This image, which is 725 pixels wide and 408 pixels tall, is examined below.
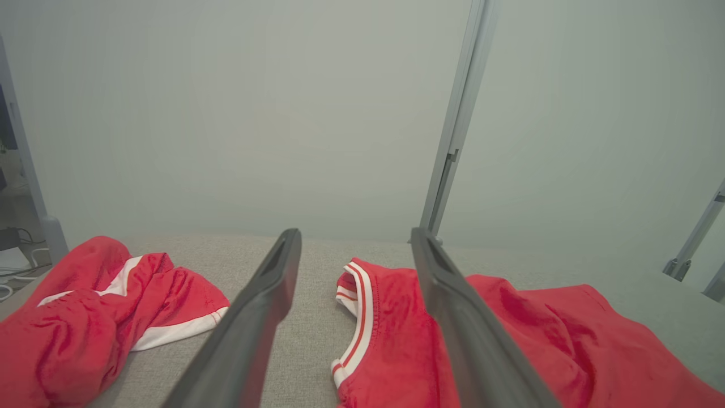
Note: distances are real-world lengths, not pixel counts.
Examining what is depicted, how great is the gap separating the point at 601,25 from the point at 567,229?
0.561 metres

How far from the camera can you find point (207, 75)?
1.880ft

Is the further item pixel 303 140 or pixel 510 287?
pixel 303 140

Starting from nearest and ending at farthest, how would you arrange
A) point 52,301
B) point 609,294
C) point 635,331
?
point 52,301 → point 635,331 → point 609,294

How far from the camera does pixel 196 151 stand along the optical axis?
62.6cm

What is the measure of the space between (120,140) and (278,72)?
0.380 metres

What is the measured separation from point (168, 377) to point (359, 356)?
0.151m

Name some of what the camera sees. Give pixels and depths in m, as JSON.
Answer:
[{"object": "crumpled red garment", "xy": [85, 306], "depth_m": 0.194}]

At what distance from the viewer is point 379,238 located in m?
0.778

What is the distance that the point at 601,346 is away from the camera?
0.244m

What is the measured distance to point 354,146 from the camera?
67.4cm

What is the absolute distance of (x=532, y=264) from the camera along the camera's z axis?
46.9 centimetres

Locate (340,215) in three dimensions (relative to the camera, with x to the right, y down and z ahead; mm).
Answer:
(-53, 46, 736)

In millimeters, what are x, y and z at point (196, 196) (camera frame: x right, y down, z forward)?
(-392, -4, 663)

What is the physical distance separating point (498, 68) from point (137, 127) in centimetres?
83.2

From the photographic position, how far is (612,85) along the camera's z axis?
69.0cm

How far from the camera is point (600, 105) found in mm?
709

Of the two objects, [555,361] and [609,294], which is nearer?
[555,361]
